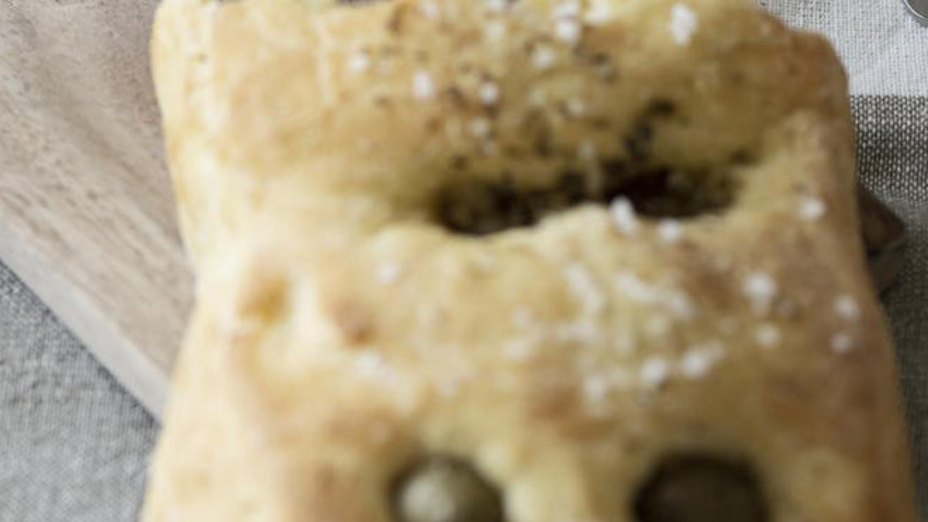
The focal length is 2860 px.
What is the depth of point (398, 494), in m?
0.32
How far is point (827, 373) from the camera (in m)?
0.34
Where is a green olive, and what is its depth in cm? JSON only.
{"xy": [702, 505], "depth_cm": 32.4}
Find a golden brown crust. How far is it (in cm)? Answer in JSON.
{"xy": [523, 390], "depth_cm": 32.6}
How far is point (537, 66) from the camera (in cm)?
35.8
